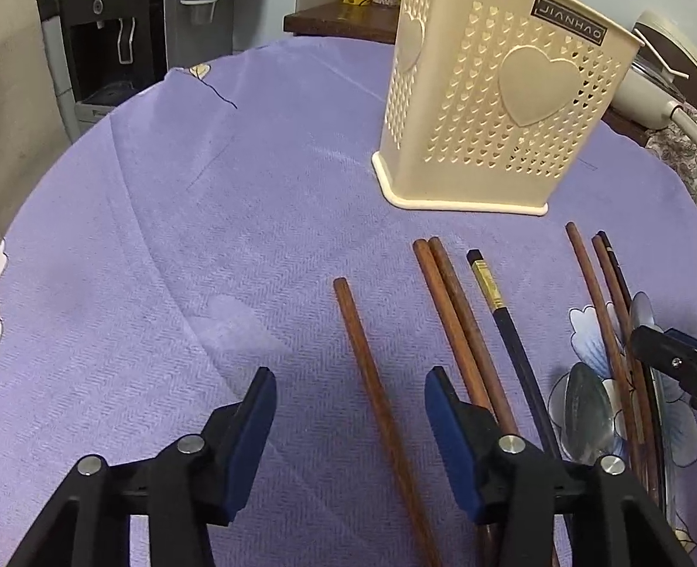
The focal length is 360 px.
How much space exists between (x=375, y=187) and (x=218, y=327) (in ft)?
0.444

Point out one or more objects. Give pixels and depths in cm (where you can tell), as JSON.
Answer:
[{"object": "water dispenser", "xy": [110, 20]}, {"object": "cream perforated utensil holder", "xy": [489, 101], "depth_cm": 16.4}]

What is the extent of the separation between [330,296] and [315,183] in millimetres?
87

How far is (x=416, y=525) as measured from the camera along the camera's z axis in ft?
0.375

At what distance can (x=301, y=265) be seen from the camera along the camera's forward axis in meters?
0.183

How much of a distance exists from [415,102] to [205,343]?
158 mm

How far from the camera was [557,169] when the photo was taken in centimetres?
21.1

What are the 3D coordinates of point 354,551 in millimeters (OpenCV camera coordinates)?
(2, 99, 106)

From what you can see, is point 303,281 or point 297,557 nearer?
point 297,557

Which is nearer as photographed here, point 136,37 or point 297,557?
point 297,557

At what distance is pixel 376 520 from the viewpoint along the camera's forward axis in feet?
0.375

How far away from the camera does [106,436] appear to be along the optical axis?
116 mm

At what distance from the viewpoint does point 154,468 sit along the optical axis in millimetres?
64

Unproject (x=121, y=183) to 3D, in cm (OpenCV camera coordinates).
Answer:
(-15.7, -6.9, 20.7)

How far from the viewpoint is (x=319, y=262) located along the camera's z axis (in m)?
0.186

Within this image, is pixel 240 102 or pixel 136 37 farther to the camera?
pixel 136 37

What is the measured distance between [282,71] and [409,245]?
0.862ft

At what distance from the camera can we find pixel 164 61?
53.9 cm
